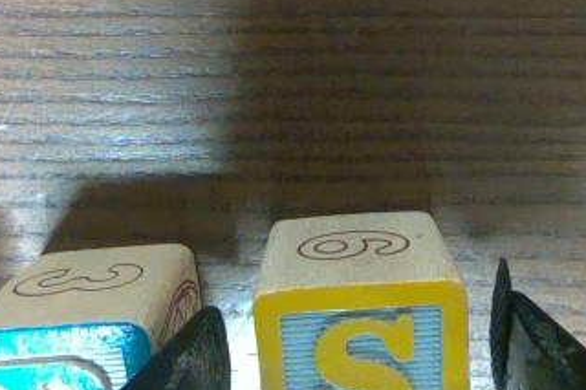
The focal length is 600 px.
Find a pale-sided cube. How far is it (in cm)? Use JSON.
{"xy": [361, 308], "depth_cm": 8.1}
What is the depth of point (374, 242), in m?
0.10
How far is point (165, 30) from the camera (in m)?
0.10
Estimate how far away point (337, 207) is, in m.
0.11
